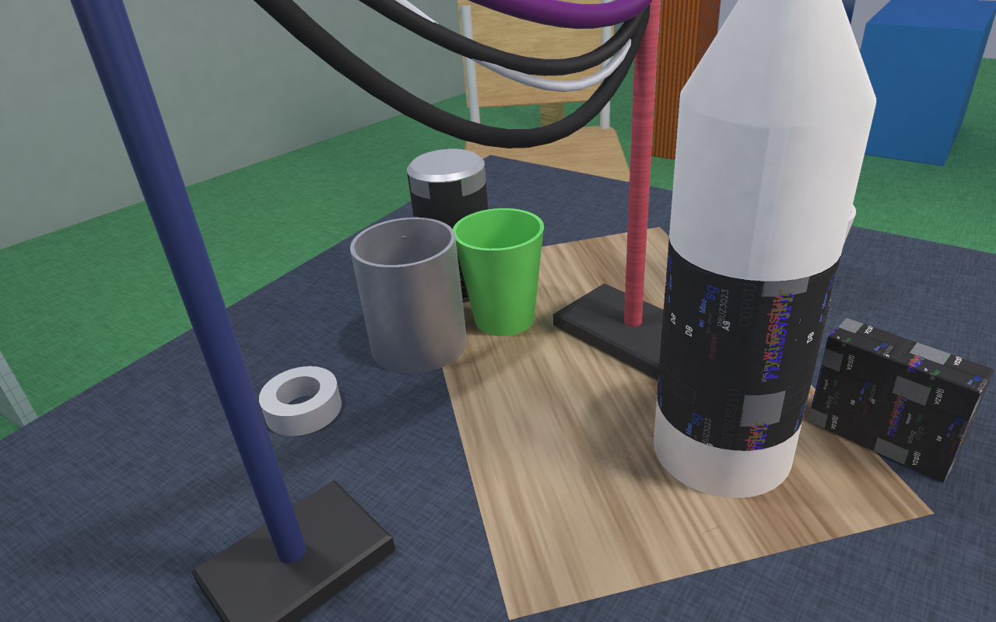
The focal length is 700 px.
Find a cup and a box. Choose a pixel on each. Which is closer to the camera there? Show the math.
Cup: pixel (500, 270), depth ~ 54.1 cm
Box: pixel (898, 396), depth ~ 42.4 cm
Compare the depths: 42.4 < 54.1
Closer: box
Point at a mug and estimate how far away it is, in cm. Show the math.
Position in the image: (410, 294)
Edge pixels: (399, 218), (421, 372)
Size in the image = sqrt((421 - 399)**2 + (372 - 218)**2) = 156 px
True size ~ 12.5 cm
Distance = focal length * true size / size in the image = 700 * 12.5 / 156 = 56.1 cm
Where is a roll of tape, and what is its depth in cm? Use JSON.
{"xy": [305, 412], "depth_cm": 49.3}
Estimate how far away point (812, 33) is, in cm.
29.7
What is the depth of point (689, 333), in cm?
38.3
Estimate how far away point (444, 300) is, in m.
0.529
